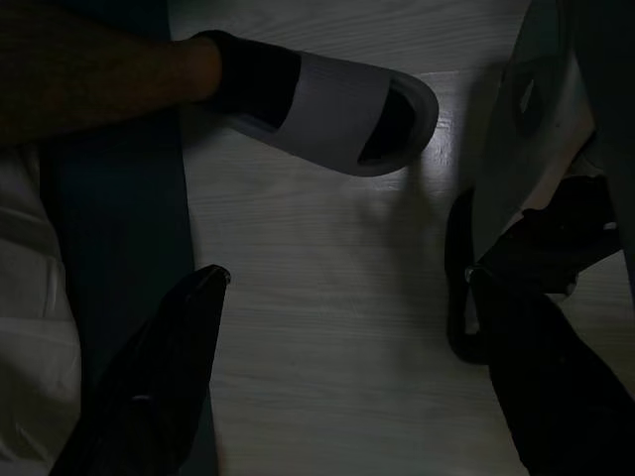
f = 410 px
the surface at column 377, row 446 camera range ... 52.7 cm
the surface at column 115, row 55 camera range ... 24.3 cm
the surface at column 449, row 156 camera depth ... 41.7 cm
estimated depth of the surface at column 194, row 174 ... 47.9 cm
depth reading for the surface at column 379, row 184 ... 44.3 cm
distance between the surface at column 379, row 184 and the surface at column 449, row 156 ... 7.8 cm
